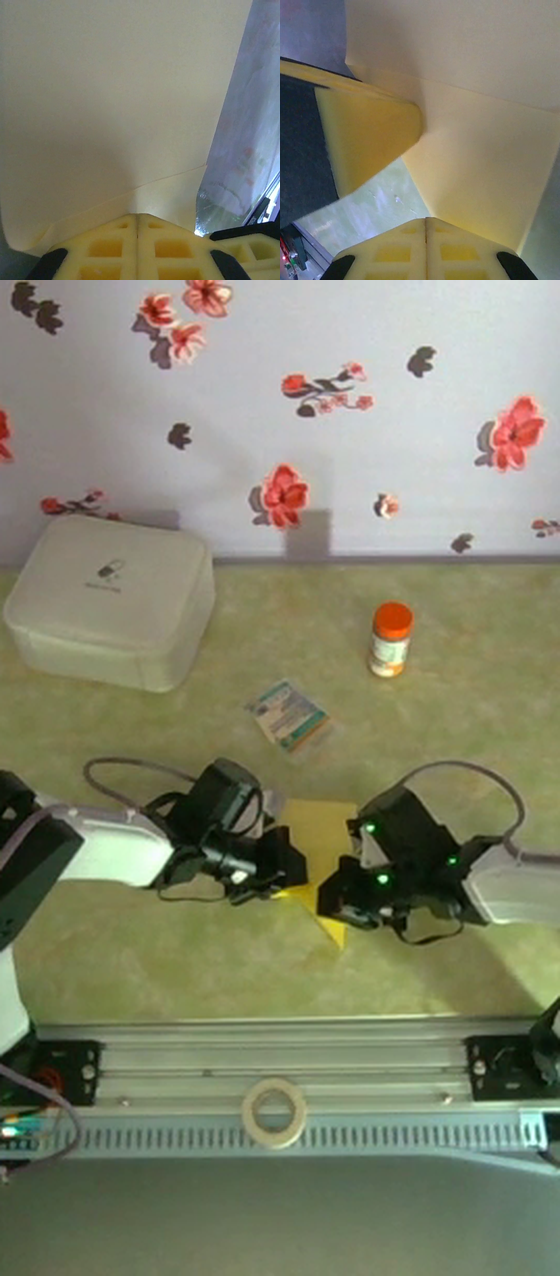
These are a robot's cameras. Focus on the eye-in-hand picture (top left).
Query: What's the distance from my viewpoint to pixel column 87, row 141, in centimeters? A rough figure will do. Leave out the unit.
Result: 6
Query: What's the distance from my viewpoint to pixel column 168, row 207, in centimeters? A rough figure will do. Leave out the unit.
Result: 11
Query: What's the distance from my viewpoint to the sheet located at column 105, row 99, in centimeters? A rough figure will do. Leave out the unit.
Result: 6
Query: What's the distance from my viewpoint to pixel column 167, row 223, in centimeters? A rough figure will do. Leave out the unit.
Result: 8
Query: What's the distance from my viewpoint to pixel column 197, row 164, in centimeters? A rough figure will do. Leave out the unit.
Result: 12
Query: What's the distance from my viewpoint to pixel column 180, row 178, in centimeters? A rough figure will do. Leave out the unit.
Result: 11
